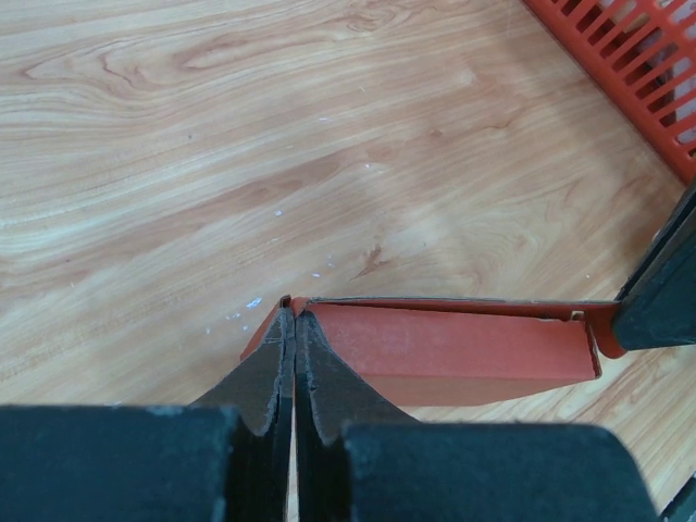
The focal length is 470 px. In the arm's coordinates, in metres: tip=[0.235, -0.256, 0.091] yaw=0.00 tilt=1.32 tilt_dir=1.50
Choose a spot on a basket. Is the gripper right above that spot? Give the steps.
Basket: pixel (654, 48)
Spot straight below the gripper: (247, 370)
Gap right in the picture ~ 0.279 m
Gap up in the picture ~ 0.241 m
Picture right, in the arm's axes = (cos(yaw), sin(yaw)) = (cos(0.00), sin(0.00)) = (1.000, 0.000)
Picture up, in the arm's axes = (-sin(yaw), cos(yaw)) = (0.000, 1.000)
Move = gap right * picture right + gap up * picture up = 0.279 * (1.000, 0.000) + 0.241 * (0.000, 1.000) = (0.279, 0.241) m
Target = tip + move = (0.235, -0.256) + (0.279, 0.241) = (0.514, -0.015) m
Length of the move = sqrt(0.279**2 + 0.241**2) = 0.369 m
Lined up (within 0.02 m)? 0.369 >= 0.02, so no
